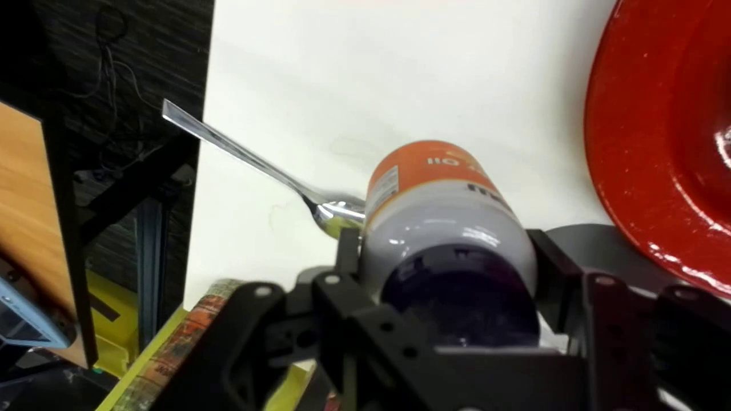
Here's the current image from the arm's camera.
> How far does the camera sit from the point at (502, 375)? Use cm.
8.8 cm
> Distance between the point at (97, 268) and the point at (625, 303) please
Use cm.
274.6 cm
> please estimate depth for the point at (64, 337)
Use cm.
73.4 cm
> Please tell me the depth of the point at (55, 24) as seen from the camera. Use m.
1.501 m
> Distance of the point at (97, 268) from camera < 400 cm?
yes
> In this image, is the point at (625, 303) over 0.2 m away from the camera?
no
